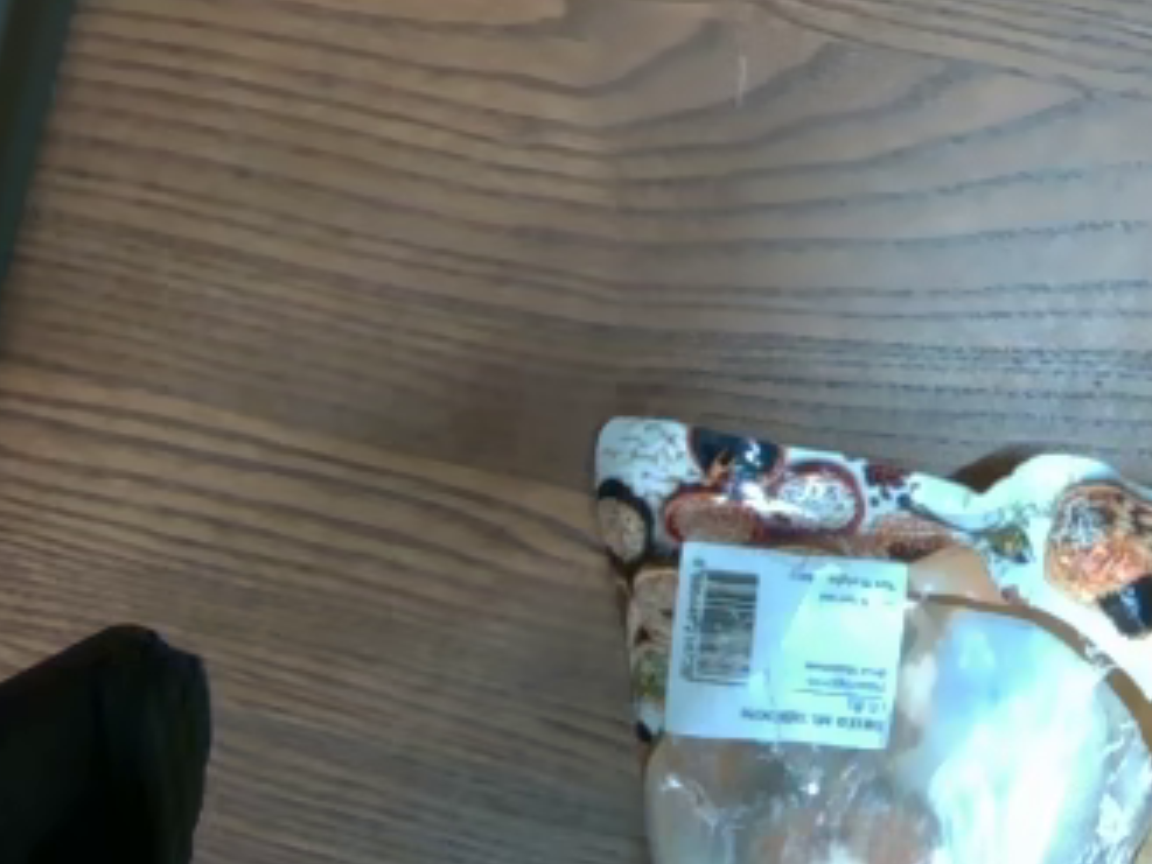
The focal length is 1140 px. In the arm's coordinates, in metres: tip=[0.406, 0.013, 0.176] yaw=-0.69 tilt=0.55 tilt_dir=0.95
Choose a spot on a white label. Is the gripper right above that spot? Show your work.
White label: pixel (786, 617)
Going straight down, the gripper lands at: (760, 514)
Gap right in the image: about 0.006 m
Gap up in the image: about -0.021 m
Image right, in the arm's axes = (cos(yaw), sin(yaw)) = (cos(-0.69), sin(-0.69)) = (0.771, -0.637)
Image up, in the arm's axes = (-sin(yaw), cos(yaw)) = (0.637, 0.771)
Move = gap right * image right + gap up * image up = 0.006 * (0.771, -0.637) + (-0.021) * (0.637, 0.771) = (-0.009, -0.020) m
Goal = tip + move = (0.406, 0.013) + (-0.009, -0.020) = (0.397, -0.007) m
Distance to move = sqrt((-0.009)^2 + (-0.020)^2) = 0.022 m
Lined up (within 0.02 m)? 0.022 >= 0.02, so no
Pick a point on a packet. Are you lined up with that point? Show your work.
Packet: pixel (933, 655)
Going straight down, the gripper lands at: (760, 514)
Gap right in the image: about 0.038 m
Gap up in the image: about -0.030 m
Image right, in the arm's axes = (cos(yaw), sin(yaw)) = (cos(-0.69), sin(-0.69)) = (0.771, -0.637)
Image up, in the arm's axes = (-sin(yaw), cos(yaw)) = (0.637, 0.771)
Move = gap right * image right + gap up * image up = 0.038 * (0.771, -0.637) + (-0.030) * (0.637, 0.771) = (0.010, -0.047) m
Goal = tip + move = (0.406, 0.013) + (0.010, -0.047) = (0.416, -0.034) m
Distance to move = sqrt(0.010^2 + (-0.047)^2) = 0.048 m
Lined up (within 0.02 m)? 0.048 >= 0.02, so no
